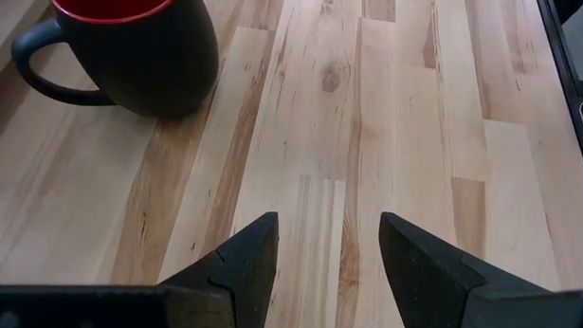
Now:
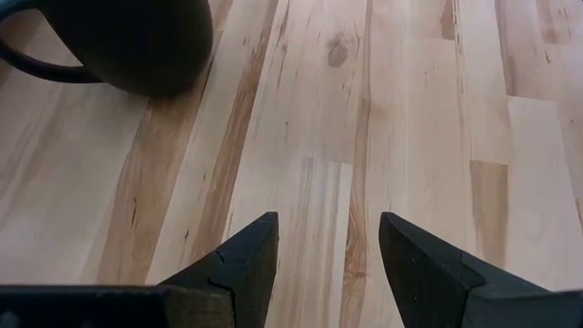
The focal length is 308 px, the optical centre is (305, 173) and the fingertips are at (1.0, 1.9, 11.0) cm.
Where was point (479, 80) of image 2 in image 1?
[458, 104]
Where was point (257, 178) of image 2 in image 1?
[258, 195]
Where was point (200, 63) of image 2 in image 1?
[205, 87]
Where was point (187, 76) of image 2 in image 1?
[192, 99]
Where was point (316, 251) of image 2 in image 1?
[313, 261]
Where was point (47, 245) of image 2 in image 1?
[61, 256]
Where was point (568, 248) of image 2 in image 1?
[540, 258]
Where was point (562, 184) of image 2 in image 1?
[534, 200]
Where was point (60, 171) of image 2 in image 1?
[73, 187]
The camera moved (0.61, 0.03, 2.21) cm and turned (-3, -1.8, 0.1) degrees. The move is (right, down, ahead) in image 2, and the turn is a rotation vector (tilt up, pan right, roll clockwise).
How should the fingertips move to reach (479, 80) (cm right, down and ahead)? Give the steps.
In image 1: (458, 104)
Lens distortion: small
With the camera's turn undone = (458, 104) rotated by (3, 1.8, -0.1) degrees = (472, 85)
Disparity in x = 472 − 479 = -7 px, too small to triangulate
Estimated depth ≈ 28.0 cm
Right of the camera ≈ 16.0 cm
Down from the camera ≈ -8.6 cm
Offset = (right, down, depth) − fingertips = (16.0, -8.6, 28.0) − (1.0, 1.9, 11.0) = (15.0, -10.5, 17.0) cm
Between the fingers? no
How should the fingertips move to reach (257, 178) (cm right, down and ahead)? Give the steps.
In image 1: (258, 195)
Lens distortion: small
With the camera's turn undone = (258, 195) rotated by (3, 1.8, -0.1) degrees = (268, 179)
Disparity in x = 268 − 257 = 11 px
Pixels from centre = 268 − 305 = -37 px
Depth = (focal length × move right − pixels from centre × move ahead) ÷ disparity = (308 × 0.61 − (-37) × 2.21) ÷ 11 = (187.88 − (-81.77)) ÷ 11 = 269.65 ÷ 11 = 24.5 cm
Right of the camera = (x − centre x) × depth ÷ focal length = (257 − 305) × 24.5 ÷ 308 = -3.8 cm
Down from the camera = (y − centre y) × depth ÷ focal length = (178 − 173) × 24.5 ÷ 308 = 0.4 cm
Offset = (right, down, depth) − fingertips = (-3.8, 0.4, 24.5) − (1.0, 1.9, 11.0) = (-4.8, -1.5, 13.5) cm
Between the fingers? no
